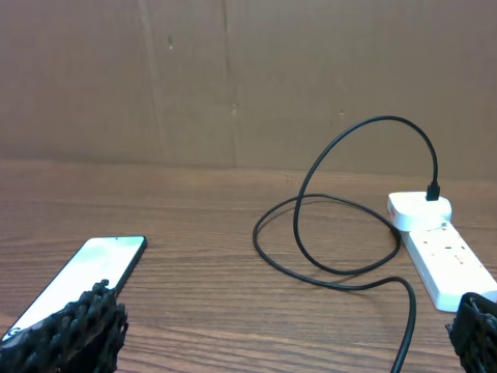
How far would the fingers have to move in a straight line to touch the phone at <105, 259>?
Close to 36.5 cm.
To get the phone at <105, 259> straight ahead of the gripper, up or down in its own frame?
It's down.
